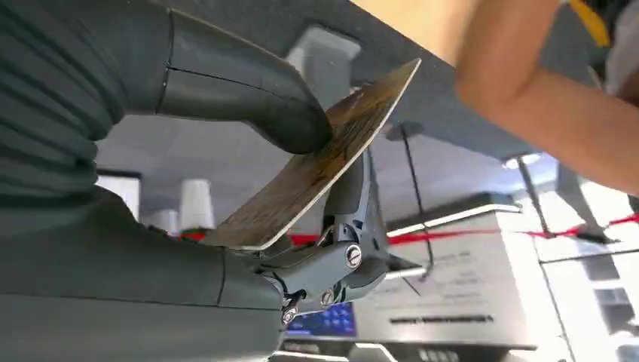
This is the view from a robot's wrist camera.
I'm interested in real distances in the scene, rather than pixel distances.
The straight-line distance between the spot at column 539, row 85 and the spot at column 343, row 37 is 1.1 meters.
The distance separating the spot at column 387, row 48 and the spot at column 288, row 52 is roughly 0.5 meters.
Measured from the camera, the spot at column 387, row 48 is 1.6 meters away.
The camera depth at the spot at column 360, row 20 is 1.4 meters.
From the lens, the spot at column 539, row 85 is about 0.4 meters away.
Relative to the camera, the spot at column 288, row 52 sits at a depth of 1.5 meters.
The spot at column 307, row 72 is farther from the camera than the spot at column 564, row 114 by 1.0 meters.
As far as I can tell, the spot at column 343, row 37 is 1.4 meters from the camera.
